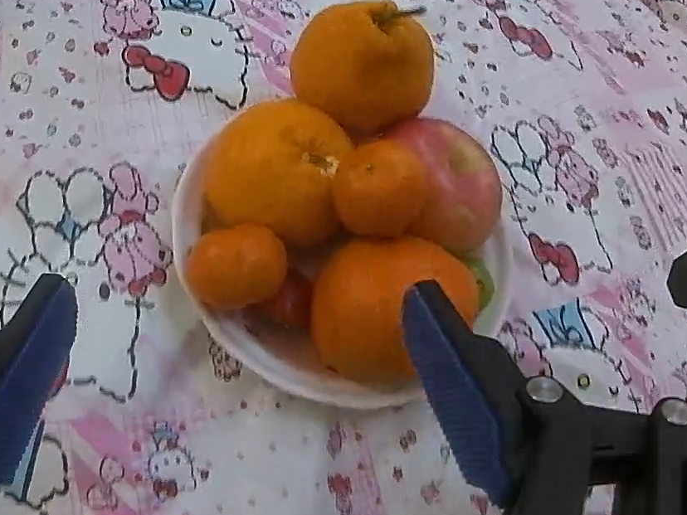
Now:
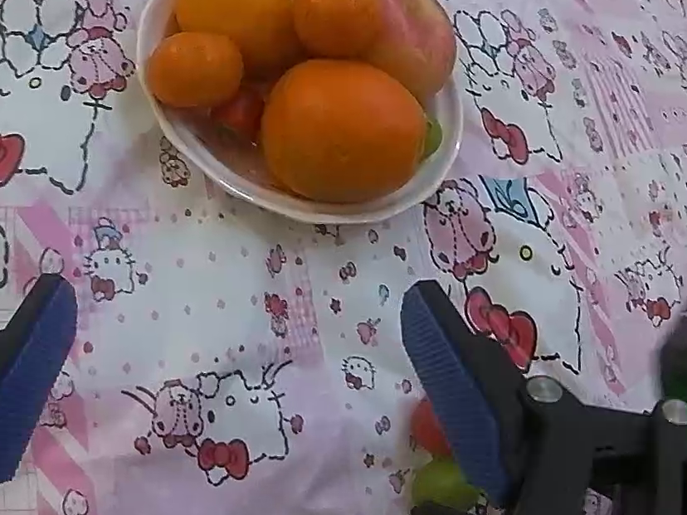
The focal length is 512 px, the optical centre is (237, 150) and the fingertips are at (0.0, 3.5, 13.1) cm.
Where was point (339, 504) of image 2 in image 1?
out of view
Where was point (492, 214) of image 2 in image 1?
[548, 350]
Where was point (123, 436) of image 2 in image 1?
out of view
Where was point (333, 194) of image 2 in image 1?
[388, 375]
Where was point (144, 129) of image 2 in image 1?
[190, 326]
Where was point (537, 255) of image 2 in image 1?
[594, 381]
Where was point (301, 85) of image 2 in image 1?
[348, 273]
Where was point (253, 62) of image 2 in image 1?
[296, 246]
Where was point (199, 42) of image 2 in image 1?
[239, 244]
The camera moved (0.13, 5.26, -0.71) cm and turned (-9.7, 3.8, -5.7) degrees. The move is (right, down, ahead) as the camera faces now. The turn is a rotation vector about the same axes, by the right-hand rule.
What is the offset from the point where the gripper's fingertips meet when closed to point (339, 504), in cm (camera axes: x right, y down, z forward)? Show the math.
Same point in image 1: out of view, so can't triangulate
Depth by eye ≈ 19.4 cm
Right of the camera ≈ 4.8 cm
Down from the camera ≈ 16.6 cm
Offset = (right, down, depth) − fingertips = (4.8, 16.6, 19.4) − (0.0, 3.5, 13.1) = (4.8, 13.1, 6.3) cm
If I closed now, would that point be between the fingertips? no
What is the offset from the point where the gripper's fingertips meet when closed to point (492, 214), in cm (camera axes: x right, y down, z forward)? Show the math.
Same point in image 1: (548, 350)
Lens distortion: too large to triangulate
Depth by eye ≈ 28.1 cm
Right of the camera ≈ 15.4 cm
Down from the camera ≈ 3.9 cm
Offset = (right, down, depth) − fingertips = (15.4, 3.9, 28.1) − (0.0, 3.5, 13.1) = (15.4, 0.4, 15.0) cm
If I closed now, would that point be between the fingertips? no
